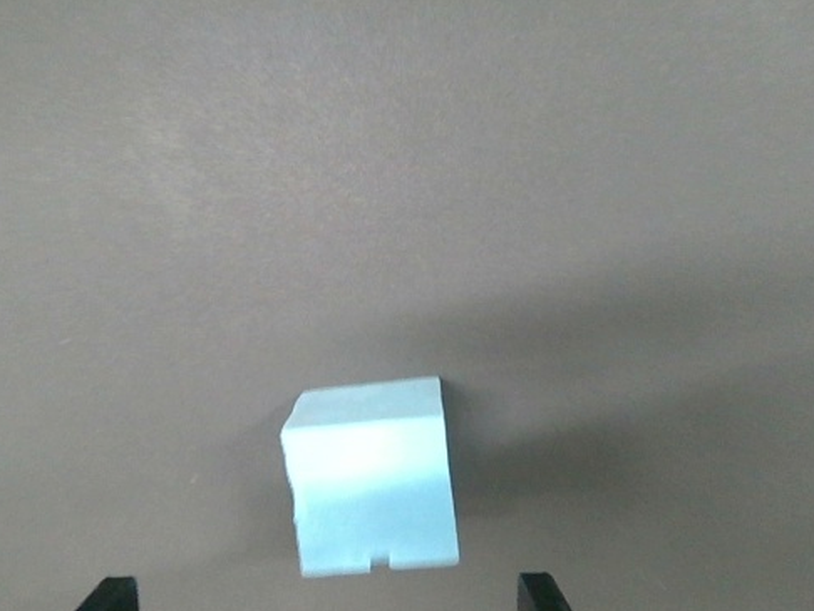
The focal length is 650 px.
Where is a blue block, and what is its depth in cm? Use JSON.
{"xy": [364, 444], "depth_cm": 23.1}
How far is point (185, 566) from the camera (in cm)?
31.3
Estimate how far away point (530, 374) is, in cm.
28.4
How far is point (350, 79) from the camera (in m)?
0.26
